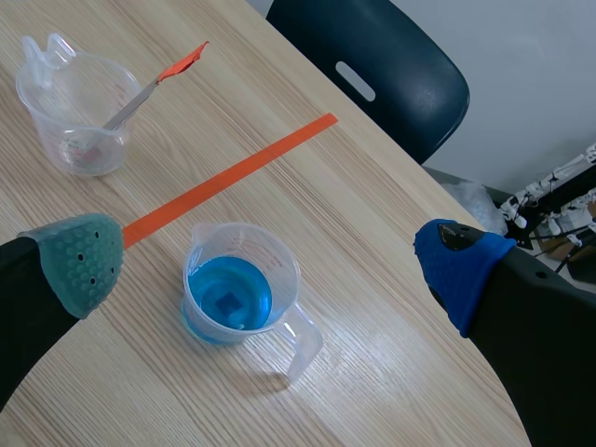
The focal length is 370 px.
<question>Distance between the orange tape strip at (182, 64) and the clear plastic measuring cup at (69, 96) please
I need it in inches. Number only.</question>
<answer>6.7</answer>
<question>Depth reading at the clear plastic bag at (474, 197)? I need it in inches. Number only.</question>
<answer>65.7</answer>
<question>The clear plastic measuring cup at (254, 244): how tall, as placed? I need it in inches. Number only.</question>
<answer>3.4</answer>
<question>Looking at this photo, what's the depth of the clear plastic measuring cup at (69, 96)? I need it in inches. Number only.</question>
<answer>13.6</answer>
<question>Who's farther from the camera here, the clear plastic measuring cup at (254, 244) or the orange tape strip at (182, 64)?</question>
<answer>clear plastic measuring cup</answer>
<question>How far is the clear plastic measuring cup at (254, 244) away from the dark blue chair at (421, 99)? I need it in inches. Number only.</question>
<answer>19.0</answer>
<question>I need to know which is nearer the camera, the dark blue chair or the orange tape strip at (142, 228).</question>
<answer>orange tape strip</answer>
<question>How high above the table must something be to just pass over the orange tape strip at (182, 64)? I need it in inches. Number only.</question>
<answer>6.9</answer>
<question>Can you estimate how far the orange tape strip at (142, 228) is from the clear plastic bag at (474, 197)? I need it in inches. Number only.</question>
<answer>63.8</answer>
